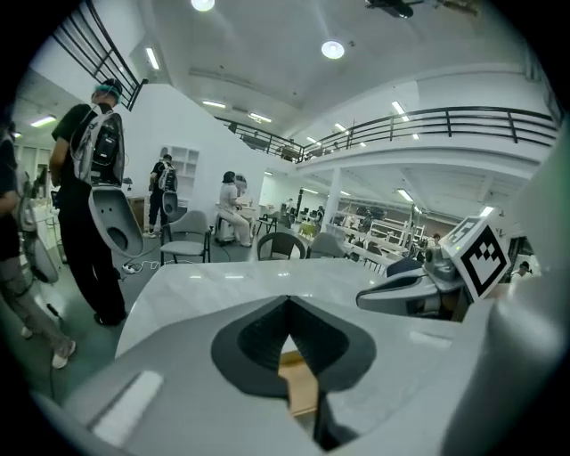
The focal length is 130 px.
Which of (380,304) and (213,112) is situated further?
(213,112)

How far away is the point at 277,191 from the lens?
18.654 ft

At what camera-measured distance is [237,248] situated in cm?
250.7

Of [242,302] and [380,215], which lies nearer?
[242,302]

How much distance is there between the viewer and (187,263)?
5.211 ft

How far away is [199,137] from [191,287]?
11.527ft

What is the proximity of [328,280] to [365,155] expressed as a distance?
3155mm

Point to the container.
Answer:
(300, 386)

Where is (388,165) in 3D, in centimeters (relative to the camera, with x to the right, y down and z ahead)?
(206.5, -132.7, 219.9)

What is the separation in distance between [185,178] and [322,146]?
4.563m

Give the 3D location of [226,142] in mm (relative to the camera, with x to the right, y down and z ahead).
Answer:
(-1450, -2118, 2767)

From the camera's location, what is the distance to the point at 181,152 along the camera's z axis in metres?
2.283

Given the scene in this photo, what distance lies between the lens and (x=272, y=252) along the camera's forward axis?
1.632 m

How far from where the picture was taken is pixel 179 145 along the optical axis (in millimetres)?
2227

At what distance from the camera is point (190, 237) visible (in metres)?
2.392

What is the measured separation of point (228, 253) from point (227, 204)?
87.7cm

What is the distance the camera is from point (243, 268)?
1.832 ft

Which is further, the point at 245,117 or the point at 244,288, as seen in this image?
the point at 245,117
